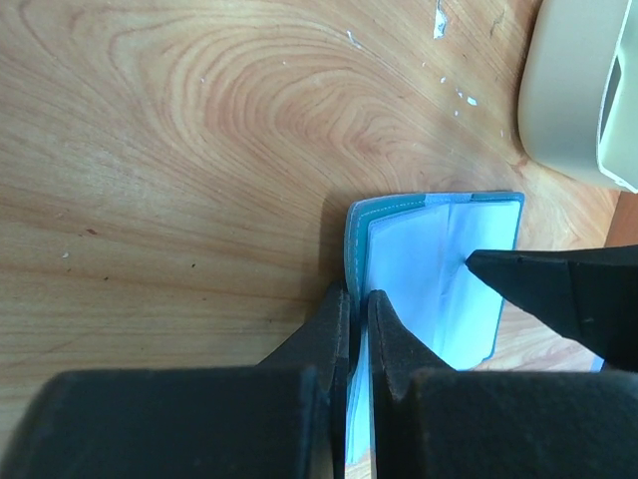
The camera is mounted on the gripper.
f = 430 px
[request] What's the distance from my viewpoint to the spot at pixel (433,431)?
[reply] 0.034 meters
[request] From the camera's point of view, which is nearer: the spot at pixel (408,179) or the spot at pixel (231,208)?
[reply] the spot at pixel (231,208)
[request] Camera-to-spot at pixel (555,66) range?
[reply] 0.190 meters
